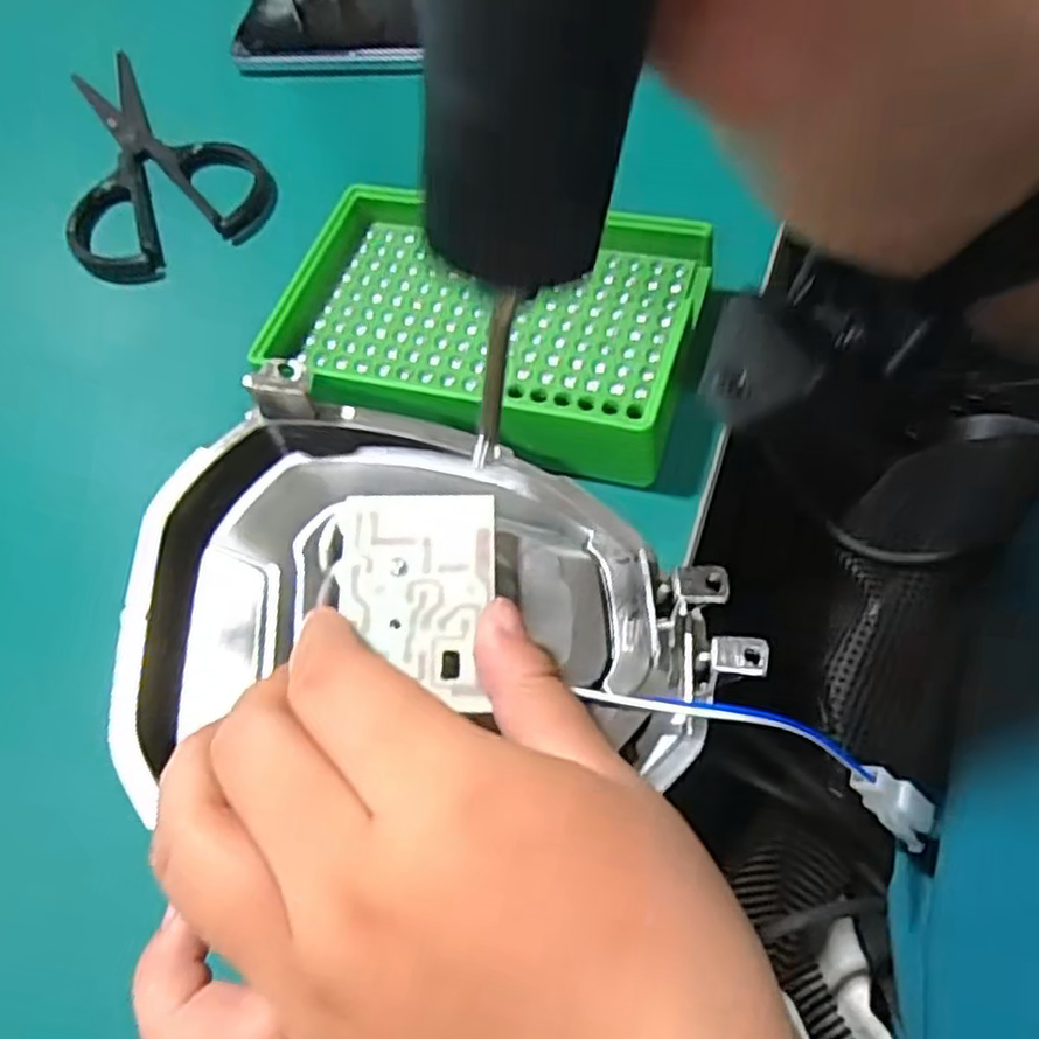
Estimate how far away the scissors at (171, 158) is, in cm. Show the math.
Opposite edges: (122, 52), (122, 286)
True size across the line of sight ≈ 10.4 cm
Apparent size = 286 - 52 = 234 px
Focal length ≈ 850 px
Depth = focal length * true size / apparent size = 850 * 10.4 / 234 = 37.8 cm
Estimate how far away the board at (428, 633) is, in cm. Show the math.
Opposite edges: (389, 499), (910, 852)
True size across the line of sight ≈ 16.9 cm
Apparent size = sqrt((910 - 389)^2 + (852 - 499)^2) = 629 px
Depth = focal length * true size / apparent size = 850 * 16.9 / 629 = 22.8 cm
